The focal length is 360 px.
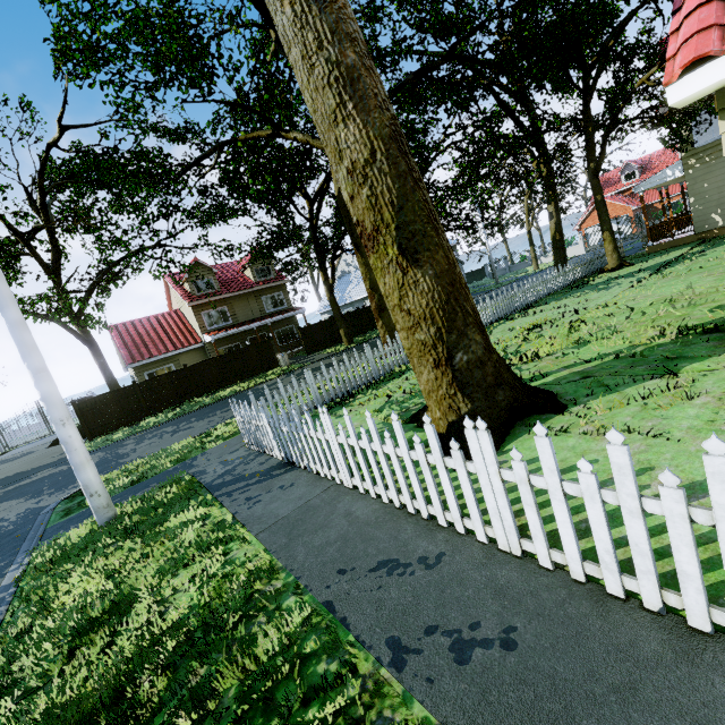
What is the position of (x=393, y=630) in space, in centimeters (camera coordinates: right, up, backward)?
(21, -184, -249)

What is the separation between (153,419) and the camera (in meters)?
18.5

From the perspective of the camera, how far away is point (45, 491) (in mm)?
11008

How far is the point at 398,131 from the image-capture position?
178 inches

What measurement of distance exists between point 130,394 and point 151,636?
20.8 metres

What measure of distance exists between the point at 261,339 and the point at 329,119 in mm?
27038

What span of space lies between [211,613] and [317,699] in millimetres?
1470

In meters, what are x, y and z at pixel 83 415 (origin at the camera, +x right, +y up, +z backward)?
(-14.89, -2.81, -19.33)

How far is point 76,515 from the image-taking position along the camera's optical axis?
759 cm

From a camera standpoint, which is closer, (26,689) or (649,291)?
(26,689)

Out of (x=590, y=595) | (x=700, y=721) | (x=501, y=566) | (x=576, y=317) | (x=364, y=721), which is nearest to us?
(x=700, y=721)

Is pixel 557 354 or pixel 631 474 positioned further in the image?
pixel 557 354

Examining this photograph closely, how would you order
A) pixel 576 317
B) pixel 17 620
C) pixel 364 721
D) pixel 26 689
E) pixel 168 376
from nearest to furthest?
pixel 364 721, pixel 26 689, pixel 17 620, pixel 576 317, pixel 168 376

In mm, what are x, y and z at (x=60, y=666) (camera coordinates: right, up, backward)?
(-2762, -2783, -3316)

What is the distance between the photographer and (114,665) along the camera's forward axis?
2861 mm

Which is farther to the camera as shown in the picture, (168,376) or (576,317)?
(168,376)

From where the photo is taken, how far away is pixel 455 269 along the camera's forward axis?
15.3 ft

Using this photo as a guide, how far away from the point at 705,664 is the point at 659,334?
5807mm

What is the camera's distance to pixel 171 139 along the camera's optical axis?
22.5 metres

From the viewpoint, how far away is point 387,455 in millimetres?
5109

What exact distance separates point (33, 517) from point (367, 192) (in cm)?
1065

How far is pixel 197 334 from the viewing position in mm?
28500

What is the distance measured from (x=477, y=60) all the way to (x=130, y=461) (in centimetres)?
1894
